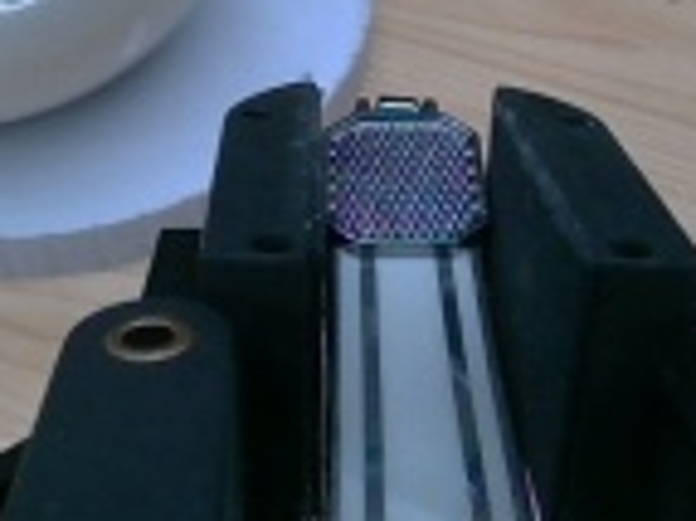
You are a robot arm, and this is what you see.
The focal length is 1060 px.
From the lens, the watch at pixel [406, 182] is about 4 inches away.
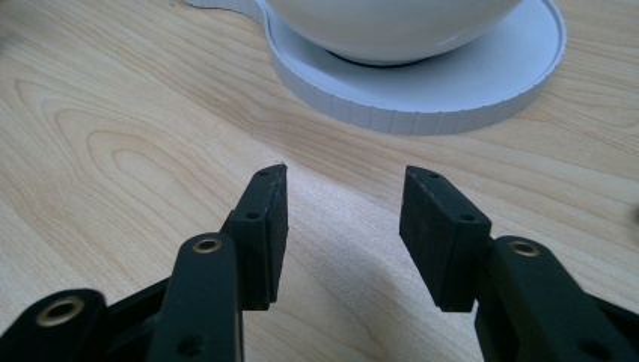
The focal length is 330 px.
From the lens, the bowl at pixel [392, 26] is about 5 inches away.
